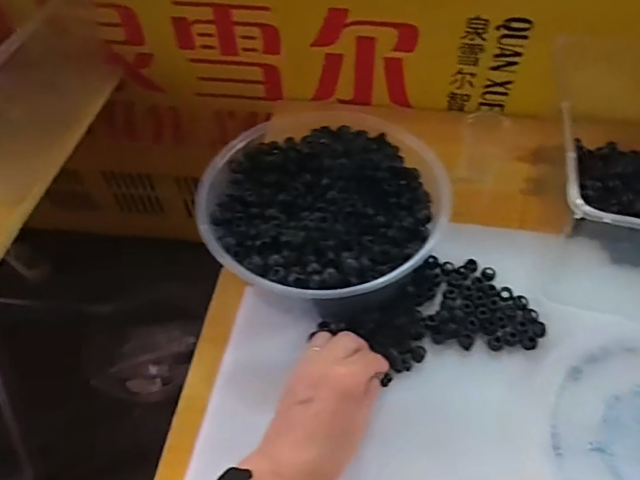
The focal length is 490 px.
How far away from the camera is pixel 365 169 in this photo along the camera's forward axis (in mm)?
536

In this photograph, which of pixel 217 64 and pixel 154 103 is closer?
pixel 217 64

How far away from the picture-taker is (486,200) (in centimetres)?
63.9

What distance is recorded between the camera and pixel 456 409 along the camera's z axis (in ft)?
1.463

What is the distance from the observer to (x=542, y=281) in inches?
20.31

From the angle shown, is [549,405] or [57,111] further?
[57,111]

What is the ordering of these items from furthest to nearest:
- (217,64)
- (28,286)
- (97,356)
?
(28,286) > (97,356) > (217,64)

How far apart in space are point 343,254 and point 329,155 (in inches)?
5.78

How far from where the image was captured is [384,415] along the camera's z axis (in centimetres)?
44.9

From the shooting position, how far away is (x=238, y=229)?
19.40 inches

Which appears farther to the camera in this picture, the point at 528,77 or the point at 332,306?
the point at 528,77

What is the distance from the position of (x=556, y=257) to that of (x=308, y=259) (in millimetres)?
292

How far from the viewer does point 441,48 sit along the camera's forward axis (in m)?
0.771

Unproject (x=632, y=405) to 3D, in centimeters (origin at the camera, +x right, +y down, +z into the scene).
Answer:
(28.5, 15.1, 43.4)

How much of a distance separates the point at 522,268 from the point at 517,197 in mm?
137

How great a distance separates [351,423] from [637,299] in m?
0.348

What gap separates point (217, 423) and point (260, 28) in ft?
1.704

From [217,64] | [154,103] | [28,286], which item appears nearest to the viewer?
[217,64]

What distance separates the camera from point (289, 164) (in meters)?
0.553

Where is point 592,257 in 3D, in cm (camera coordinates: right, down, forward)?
(31.1, 2.0, 54.3)

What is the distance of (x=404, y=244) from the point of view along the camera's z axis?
483 mm

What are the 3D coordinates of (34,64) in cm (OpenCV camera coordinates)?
(-35.9, -22.1, 63.8)

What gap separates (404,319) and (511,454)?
0.154m
